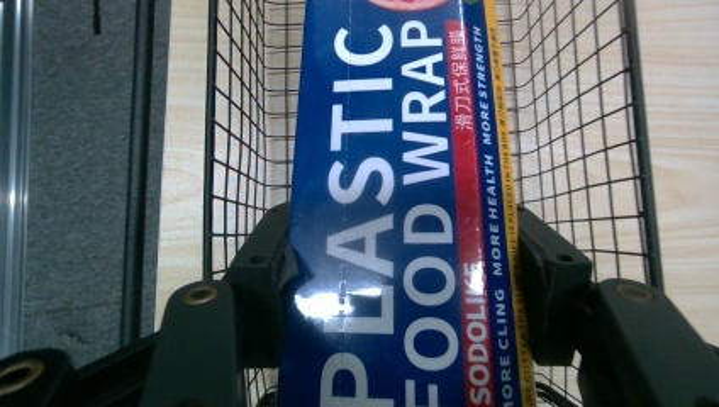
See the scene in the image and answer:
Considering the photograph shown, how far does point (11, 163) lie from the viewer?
2.697ft

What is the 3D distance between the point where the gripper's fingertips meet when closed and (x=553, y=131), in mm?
142

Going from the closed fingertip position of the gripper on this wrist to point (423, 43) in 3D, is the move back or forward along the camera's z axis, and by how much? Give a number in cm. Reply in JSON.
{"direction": "back", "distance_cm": 3.7}

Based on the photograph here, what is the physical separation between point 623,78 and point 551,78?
42mm

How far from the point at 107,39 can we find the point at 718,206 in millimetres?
1109

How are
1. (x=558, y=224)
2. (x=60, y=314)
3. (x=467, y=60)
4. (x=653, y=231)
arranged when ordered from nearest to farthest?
(x=467, y=60), (x=653, y=231), (x=558, y=224), (x=60, y=314)

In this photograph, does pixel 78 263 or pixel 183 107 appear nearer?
pixel 183 107

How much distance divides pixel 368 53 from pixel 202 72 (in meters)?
0.158

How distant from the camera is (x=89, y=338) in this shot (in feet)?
2.712

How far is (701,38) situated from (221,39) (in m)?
0.272

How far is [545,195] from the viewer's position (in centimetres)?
20.1

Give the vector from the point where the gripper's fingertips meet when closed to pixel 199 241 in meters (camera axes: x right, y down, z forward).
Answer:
(-0.094, 0.012, 0.080)

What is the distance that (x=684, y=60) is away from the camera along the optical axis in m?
0.209

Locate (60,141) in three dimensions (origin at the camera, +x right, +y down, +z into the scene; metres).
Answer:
(-0.698, -0.145, 0.850)

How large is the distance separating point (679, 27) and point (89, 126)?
1.043 meters

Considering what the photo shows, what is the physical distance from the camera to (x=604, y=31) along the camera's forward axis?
20.9 cm

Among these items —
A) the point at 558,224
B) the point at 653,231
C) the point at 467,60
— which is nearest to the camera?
the point at 467,60

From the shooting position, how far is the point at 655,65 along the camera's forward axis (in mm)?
208

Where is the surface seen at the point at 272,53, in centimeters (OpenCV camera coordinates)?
(-4.8, -8.3, 20.2)

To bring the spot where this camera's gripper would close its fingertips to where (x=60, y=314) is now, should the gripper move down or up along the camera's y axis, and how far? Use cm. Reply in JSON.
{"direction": "down", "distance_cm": 24.4}

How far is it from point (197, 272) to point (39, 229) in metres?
0.917

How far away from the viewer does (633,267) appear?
0.199 m

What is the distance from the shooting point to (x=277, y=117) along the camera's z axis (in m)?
0.200

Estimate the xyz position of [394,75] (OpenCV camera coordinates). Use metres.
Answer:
(0.007, -0.026, 0.076)

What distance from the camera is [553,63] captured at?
0.207m

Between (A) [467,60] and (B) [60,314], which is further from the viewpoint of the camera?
(B) [60,314]

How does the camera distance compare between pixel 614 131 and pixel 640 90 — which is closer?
pixel 640 90
